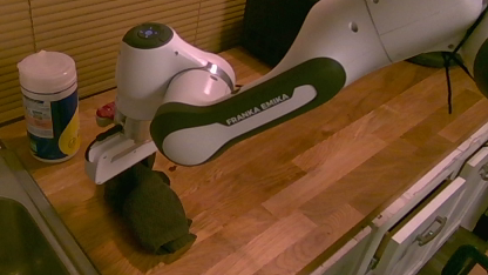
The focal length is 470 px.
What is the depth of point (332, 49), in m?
0.537
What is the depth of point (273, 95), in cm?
55.2
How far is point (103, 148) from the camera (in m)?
0.724
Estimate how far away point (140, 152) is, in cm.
79.2
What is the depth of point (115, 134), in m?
0.739
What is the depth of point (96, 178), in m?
0.748
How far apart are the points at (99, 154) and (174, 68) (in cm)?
18.3
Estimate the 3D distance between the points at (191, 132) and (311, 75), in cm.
16.1
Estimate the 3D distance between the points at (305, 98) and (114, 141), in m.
0.317
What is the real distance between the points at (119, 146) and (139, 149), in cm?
5.6
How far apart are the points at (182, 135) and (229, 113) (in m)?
0.067
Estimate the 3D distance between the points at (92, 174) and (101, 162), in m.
0.036
